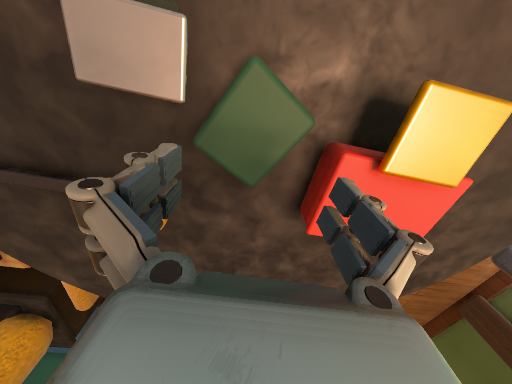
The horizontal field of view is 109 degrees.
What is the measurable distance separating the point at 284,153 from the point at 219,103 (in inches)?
4.00

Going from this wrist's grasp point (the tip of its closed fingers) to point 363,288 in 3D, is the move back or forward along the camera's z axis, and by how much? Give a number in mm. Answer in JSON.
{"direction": "back", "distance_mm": 92}

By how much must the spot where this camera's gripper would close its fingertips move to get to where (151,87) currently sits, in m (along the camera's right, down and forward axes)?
(-0.110, -0.106, 0.040)

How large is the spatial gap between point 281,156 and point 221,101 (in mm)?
101

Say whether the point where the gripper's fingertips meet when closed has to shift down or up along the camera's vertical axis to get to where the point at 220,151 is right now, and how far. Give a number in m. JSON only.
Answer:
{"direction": "up", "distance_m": 0.051}

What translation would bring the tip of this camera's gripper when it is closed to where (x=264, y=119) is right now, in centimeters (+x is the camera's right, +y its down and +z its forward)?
(1.0, -8.5, 7.2)

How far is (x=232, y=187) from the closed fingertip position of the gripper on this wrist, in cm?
16.0

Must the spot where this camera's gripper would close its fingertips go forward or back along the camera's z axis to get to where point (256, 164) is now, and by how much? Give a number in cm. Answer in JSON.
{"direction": "forward", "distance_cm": 10.2}

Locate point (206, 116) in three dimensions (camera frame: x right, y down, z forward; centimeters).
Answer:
(-6.7, -10.3, 24.7)

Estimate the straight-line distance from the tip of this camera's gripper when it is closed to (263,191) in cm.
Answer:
15.9

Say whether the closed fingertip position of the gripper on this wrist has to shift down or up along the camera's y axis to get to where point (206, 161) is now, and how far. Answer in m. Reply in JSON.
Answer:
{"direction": "up", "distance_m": 0.044}

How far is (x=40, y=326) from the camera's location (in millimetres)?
760

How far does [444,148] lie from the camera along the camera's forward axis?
19.0 cm

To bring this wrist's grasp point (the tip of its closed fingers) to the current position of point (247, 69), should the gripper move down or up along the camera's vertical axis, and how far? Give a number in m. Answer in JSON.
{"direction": "up", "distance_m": 0.129}

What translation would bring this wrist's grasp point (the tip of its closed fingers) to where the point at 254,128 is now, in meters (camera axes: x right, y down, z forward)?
(-0.003, -0.076, 0.078)

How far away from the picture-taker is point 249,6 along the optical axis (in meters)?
0.19

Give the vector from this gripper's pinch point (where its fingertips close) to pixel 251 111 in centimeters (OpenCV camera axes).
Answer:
(-0.6, -9.3, 6.8)

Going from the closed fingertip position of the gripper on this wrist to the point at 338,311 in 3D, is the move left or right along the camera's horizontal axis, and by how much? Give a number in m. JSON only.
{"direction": "right", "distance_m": 0.021}

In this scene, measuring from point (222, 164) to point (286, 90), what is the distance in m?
0.12

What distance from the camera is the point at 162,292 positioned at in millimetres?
42
